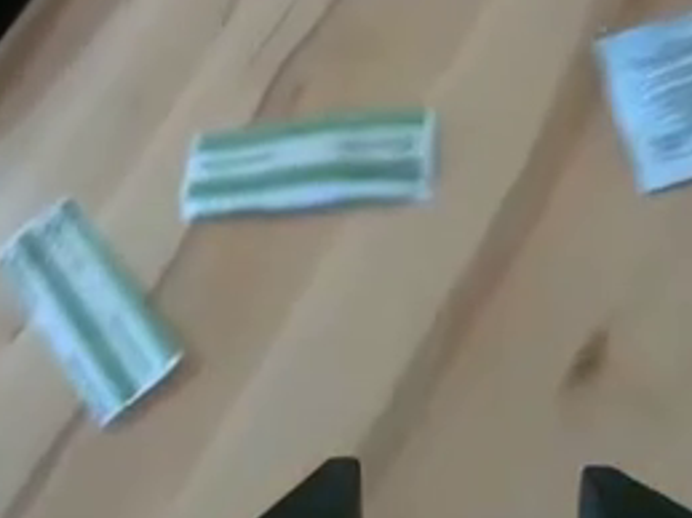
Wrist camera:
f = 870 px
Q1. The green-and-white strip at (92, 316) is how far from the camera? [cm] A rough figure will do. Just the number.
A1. 30

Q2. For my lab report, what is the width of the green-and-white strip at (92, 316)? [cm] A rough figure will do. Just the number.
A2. 4

